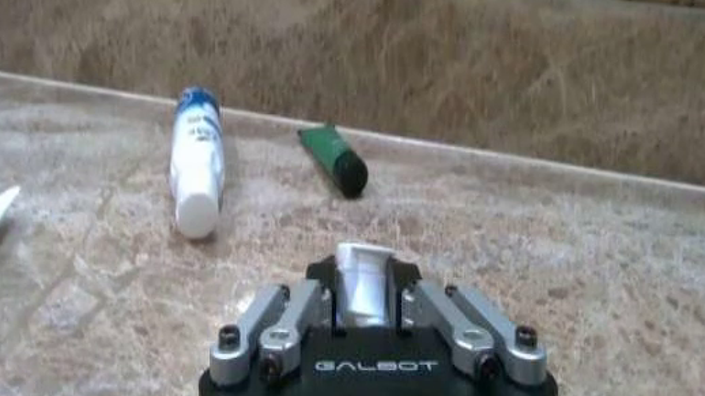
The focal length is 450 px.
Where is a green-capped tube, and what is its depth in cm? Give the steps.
Location: (336, 161)
Endpoints: (321, 169), (348, 146)
Size in pixels = √((348 - 321)² + (169 - 146)²) = 35 px
Real size ≈ 2.9 cm
Distance from the camera = focal length · real size / size in pixels = 450 · 2.9 / 35 = 37.3 cm
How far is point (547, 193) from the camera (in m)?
0.39
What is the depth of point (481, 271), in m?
0.29
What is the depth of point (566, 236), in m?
0.34
